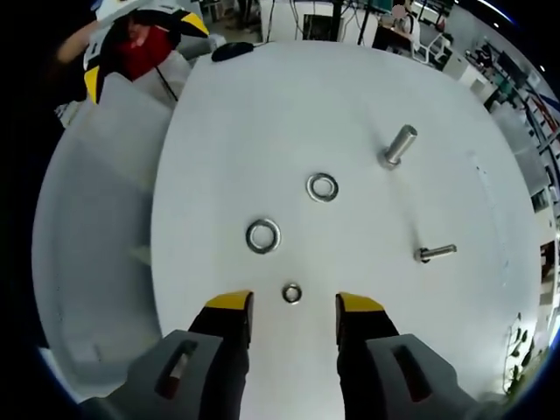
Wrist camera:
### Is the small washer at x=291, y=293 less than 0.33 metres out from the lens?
Yep

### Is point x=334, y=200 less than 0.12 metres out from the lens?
Nope

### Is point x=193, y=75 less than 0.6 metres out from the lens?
Yep

